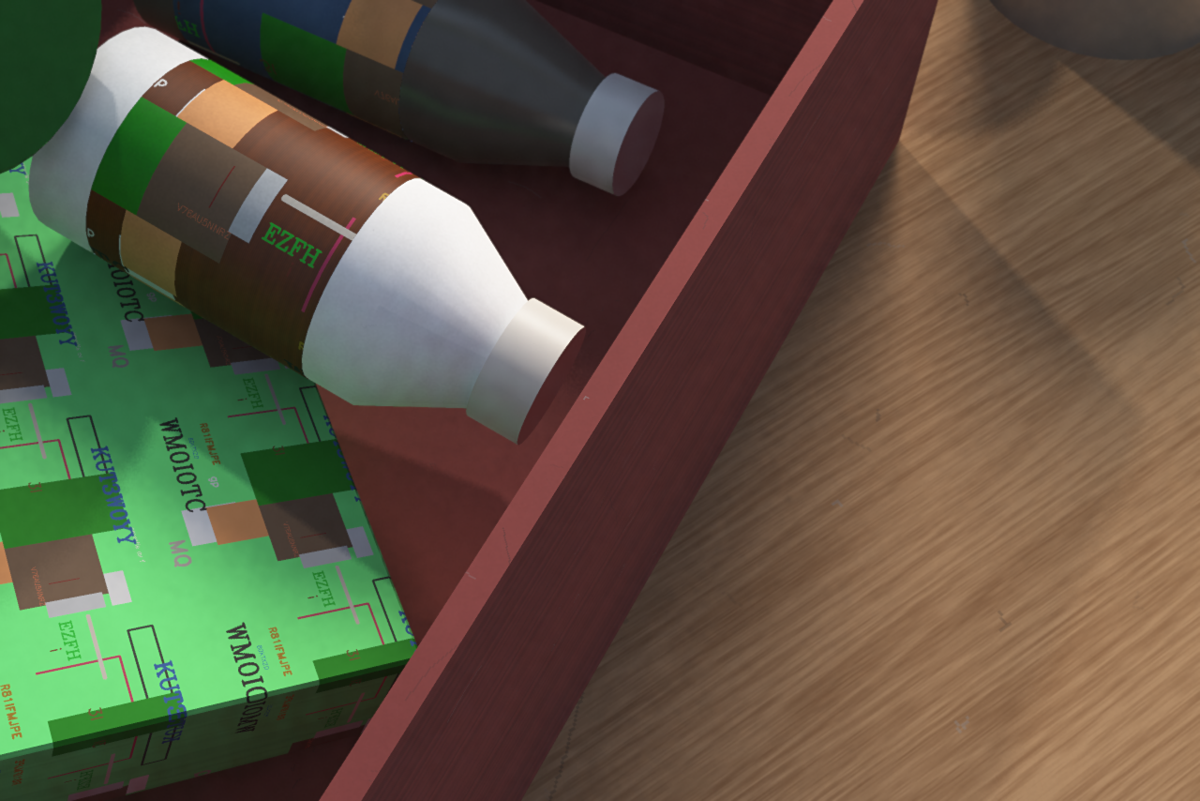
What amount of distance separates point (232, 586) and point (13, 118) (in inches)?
4.10

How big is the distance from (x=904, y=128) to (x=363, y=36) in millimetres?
160

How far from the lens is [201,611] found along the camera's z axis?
308mm

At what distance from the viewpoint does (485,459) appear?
0.38 metres

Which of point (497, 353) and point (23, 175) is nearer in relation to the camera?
point (497, 353)

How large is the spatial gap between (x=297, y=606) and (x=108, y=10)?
23.3cm

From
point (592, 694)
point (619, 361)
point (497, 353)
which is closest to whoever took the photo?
point (619, 361)

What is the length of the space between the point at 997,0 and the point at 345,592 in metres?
0.28

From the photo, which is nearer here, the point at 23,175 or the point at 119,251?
the point at 119,251

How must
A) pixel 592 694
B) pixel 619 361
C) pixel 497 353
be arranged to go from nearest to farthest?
pixel 619 361 < pixel 497 353 < pixel 592 694

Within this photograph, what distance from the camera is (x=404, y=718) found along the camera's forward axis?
8.87 inches

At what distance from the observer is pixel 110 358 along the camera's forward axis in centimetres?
33.7

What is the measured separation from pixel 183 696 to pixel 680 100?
0.23 m

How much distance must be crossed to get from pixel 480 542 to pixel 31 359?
112mm

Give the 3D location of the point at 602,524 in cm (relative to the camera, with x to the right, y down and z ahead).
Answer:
(0.0, 2.4, 29.0)

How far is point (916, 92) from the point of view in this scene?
450 mm

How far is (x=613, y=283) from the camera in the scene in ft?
1.34

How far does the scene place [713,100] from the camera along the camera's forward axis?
1.456ft

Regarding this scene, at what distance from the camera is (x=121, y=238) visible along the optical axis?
1.059 ft

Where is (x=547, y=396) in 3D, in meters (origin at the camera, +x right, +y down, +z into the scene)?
(-0.012, -0.001, 0.333)

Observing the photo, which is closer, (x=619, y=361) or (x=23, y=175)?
(x=619, y=361)

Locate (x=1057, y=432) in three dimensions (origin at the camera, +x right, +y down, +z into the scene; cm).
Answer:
(11.9, 0.8, 39.1)

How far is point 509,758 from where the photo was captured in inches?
12.05
